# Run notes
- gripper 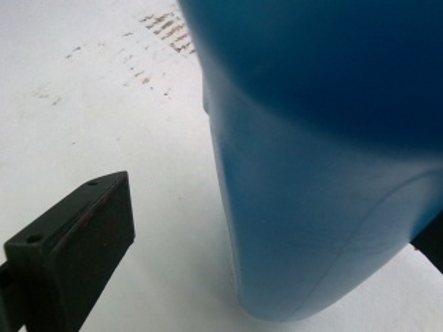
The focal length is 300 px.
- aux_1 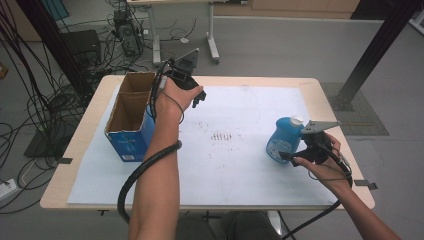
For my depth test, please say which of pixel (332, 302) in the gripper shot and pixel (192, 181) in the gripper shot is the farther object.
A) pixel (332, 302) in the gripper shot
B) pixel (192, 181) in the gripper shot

B)

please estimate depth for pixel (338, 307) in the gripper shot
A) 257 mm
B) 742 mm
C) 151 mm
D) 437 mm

C)

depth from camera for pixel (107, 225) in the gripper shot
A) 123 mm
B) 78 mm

B)

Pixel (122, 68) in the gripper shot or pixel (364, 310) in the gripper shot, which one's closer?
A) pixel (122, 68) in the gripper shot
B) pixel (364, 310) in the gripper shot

B)

